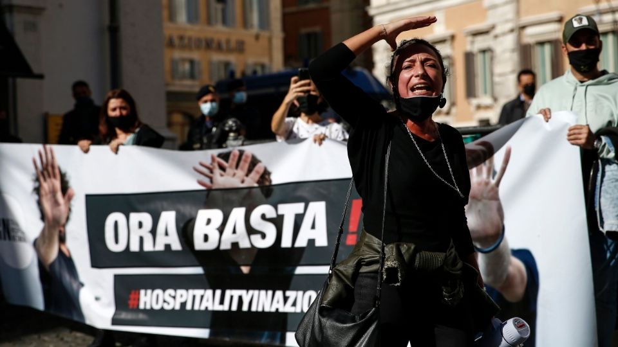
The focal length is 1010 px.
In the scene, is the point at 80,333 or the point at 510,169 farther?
the point at 80,333

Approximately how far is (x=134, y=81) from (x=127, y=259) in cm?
989

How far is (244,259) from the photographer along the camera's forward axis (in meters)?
6.96

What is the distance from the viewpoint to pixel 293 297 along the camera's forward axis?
6.71 m

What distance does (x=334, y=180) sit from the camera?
6.56 m

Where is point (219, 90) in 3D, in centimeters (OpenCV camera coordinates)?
(-192, -178, 2177)

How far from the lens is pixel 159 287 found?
7.44m

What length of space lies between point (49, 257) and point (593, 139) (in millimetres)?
4610

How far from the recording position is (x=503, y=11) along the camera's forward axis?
3625 cm

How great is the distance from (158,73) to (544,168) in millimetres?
12306

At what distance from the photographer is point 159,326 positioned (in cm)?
739

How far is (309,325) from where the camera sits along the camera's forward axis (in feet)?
13.4

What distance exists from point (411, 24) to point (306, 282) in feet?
9.82

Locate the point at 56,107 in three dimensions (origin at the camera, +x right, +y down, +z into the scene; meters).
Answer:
(-4.02, -1.05, 16.09)

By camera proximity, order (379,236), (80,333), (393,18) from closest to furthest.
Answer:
(379,236) → (80,333) → (393,18)

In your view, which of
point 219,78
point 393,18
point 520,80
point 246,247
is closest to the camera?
point 246,247

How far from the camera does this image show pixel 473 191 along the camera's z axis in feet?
20.0

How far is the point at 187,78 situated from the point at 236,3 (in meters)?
5.64

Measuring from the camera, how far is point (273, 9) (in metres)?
57.6

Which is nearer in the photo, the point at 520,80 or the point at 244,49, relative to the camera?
the point at 520,80

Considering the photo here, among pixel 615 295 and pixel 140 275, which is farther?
pixel 140 275

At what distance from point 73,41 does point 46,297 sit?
8.85m

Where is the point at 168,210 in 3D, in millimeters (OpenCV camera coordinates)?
(-1020, 270, 7371)
